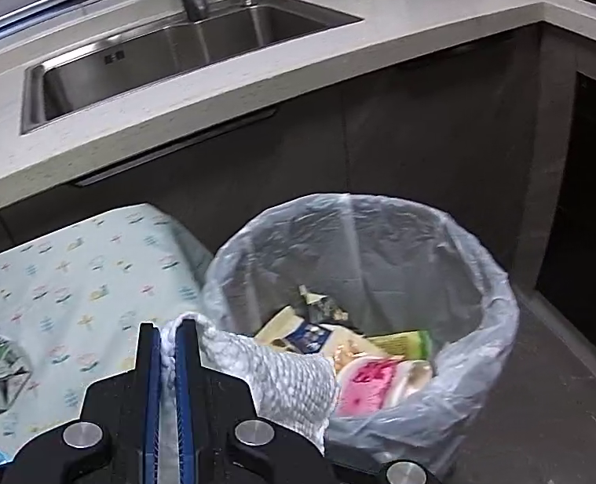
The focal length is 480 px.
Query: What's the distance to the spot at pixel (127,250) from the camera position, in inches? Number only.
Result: 18.6
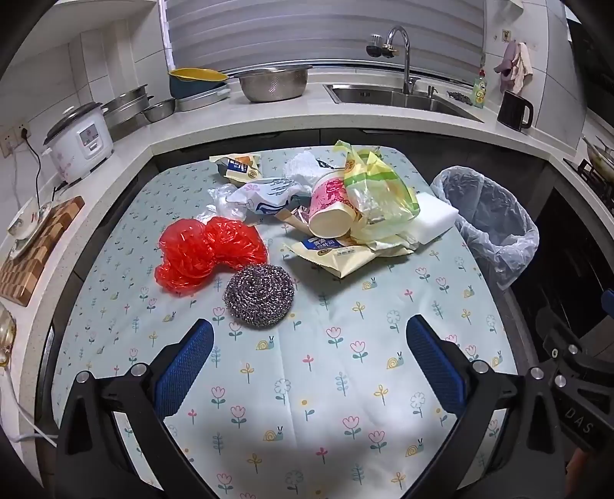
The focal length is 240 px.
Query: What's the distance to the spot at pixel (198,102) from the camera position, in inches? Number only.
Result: 29.5
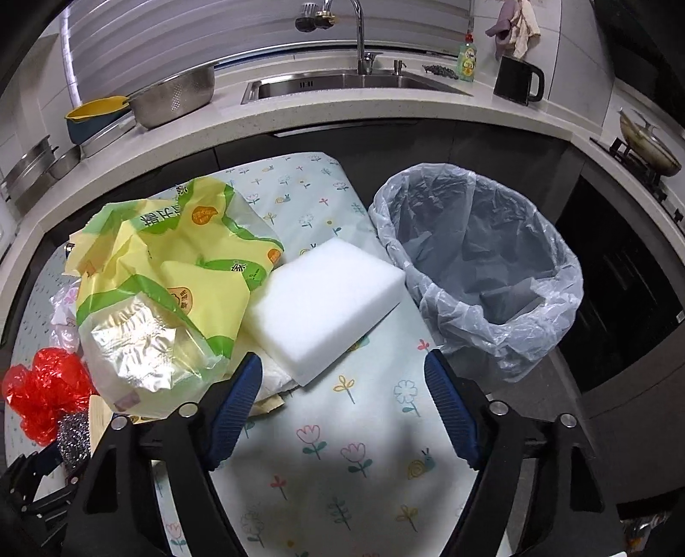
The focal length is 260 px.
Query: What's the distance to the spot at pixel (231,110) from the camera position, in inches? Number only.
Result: 15.7
